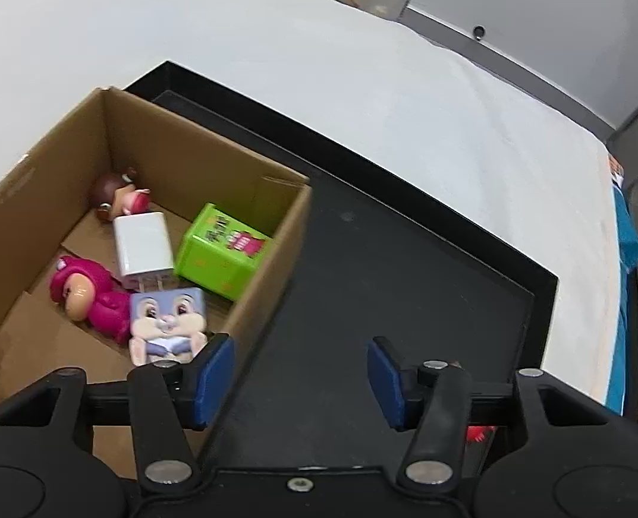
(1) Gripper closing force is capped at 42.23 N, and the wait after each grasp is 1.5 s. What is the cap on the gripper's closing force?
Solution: 42.23 N
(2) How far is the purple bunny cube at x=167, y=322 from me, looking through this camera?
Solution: 25.0 centimetres
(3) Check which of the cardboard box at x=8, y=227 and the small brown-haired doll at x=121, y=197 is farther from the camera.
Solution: the small brown-haired doll
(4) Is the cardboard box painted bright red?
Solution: No, it's plain brown.
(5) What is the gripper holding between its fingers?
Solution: The gripper isn't holding anything between its fingers.
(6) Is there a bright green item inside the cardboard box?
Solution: Yes, there is.
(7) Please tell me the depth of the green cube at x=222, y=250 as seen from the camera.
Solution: 27.0 centimetres
